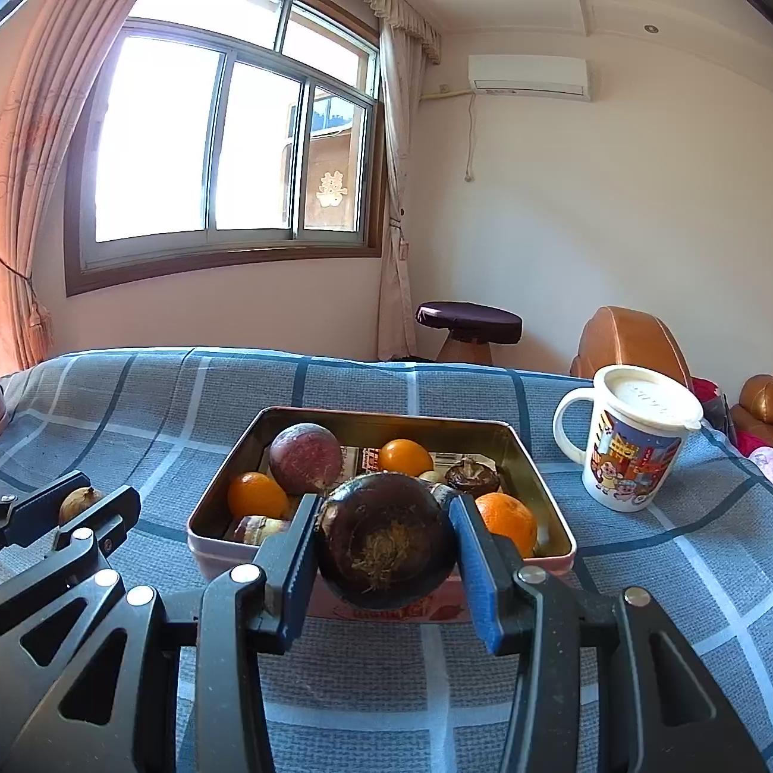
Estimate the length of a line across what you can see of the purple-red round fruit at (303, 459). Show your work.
Physical span ≈ 5.0 cm
Edge pixels: (269, 459), (342, 459)
Span in the image = 342 - 269 = 73 px
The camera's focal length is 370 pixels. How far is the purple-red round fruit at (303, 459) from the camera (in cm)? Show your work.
Distance = focal length × physical span / span in the image = 370 × 5.0 / 73 = 25.3 cm
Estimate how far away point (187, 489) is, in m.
0.249
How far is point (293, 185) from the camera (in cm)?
154.0
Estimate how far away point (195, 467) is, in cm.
27.4
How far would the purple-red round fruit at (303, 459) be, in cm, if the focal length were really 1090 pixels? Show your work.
Distance = focal length × physical span / span in the image = 1090 × 5.0 / 73 = 74.7 cm
